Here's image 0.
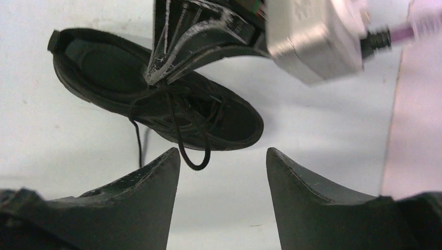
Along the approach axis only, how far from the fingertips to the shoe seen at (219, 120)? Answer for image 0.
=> Counting only the direction the gripper points, the shoe seen at (219, 120) is ahead of the jaw tips by 10.6 cm.
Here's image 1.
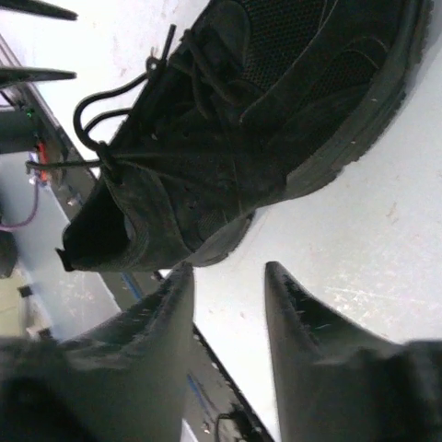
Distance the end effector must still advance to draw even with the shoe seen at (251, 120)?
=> Along where the gripper points, the separation between its tips and the shoe seen at (251, 120) is 6.4 cm.
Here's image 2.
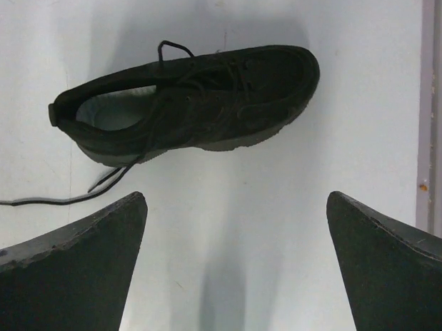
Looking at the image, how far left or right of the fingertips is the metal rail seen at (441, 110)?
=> The left-right offset of the metal rail seen at (441, 110) with respect to the end effector is 25.6 cm to the right.
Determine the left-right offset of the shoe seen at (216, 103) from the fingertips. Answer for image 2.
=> The side-to-side move that centers the gripper on the shoe seen at (216, 103) is 1.9 cm to the left.
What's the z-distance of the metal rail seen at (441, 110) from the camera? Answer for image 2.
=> From the lens, the metal rail seen at (441, 110) is about 37.8 cm away.
